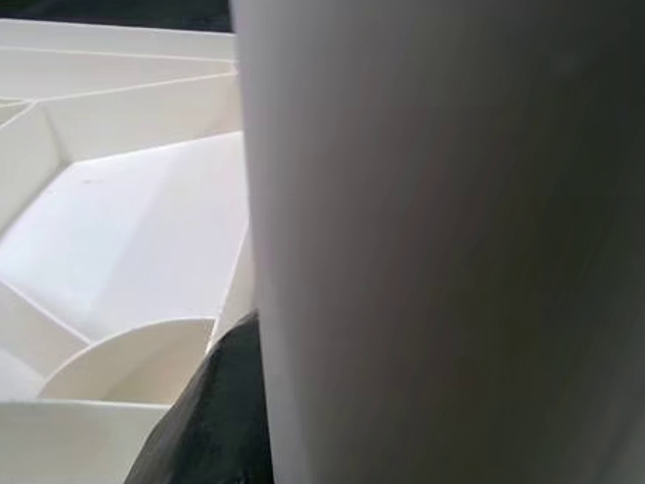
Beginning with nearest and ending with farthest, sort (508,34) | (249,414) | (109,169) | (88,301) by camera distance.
(508,34)
(249,414)
(88,301)
(109,169)

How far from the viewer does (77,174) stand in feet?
0.911

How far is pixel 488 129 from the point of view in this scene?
4.3 centimetres

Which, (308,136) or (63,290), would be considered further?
(63,290)

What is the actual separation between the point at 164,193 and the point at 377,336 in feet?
0.749

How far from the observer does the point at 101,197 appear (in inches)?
10.26

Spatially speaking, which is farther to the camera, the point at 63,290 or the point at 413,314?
the point at 63,290

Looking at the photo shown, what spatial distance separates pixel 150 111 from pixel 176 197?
0.063 metres

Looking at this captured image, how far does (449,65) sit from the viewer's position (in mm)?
42

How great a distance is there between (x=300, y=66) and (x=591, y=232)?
0.028 metres

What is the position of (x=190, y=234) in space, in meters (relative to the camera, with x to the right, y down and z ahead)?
(-0.054, -0.003, 0.239)

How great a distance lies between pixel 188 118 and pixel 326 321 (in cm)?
27.0

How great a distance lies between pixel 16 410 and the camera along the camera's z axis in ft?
0.456

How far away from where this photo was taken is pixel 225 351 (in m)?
0.074

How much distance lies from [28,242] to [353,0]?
0.223 meters

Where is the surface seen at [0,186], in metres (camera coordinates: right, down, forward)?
(-0.135, -0.023, 0.247)

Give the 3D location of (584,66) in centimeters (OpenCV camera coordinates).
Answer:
(1.9, -1.3, 4.0)

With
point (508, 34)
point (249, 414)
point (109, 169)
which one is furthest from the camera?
point (109, 169)

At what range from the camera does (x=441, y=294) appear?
0.164 feet

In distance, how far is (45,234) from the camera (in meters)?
0.235

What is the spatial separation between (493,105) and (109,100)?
284 mm

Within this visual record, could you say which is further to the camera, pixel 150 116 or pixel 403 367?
pixel 150 116

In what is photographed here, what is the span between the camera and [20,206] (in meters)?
0.250
